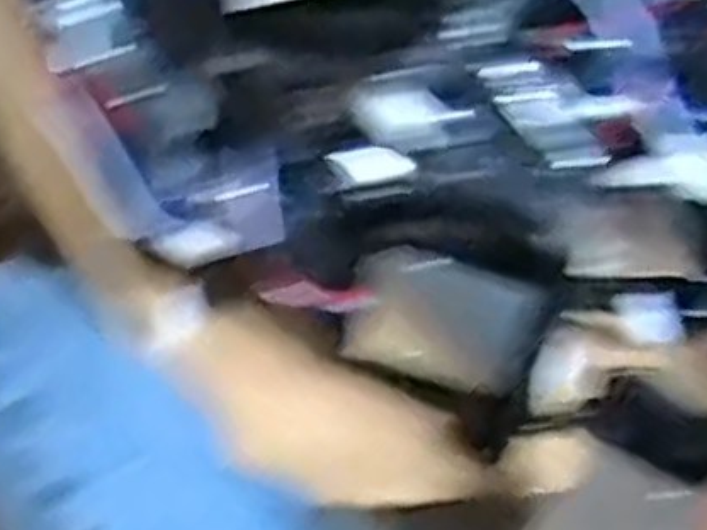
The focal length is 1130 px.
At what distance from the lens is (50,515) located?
0.394 m

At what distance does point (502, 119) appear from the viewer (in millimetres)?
554

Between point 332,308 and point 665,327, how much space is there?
186mm

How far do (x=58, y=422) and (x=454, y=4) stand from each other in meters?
0.246

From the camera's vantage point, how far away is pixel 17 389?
0.396 m

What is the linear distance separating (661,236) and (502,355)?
0.469 ft

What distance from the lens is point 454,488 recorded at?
56.7 centimetres

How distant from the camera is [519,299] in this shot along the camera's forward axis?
1.765 feet

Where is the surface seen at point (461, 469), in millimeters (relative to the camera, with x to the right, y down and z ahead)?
(50, 101, 572)

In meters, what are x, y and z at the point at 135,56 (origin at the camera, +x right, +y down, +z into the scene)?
(-0.095, -0.090, 0.483)

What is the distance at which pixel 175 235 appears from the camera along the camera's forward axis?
541 millimetres

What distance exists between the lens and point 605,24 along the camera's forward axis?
0.542 m

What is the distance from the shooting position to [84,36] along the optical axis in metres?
0.470

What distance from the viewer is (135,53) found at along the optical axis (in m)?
0.482

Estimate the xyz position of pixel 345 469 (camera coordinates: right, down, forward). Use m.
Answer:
(-0.006, 0.101, 0.565)
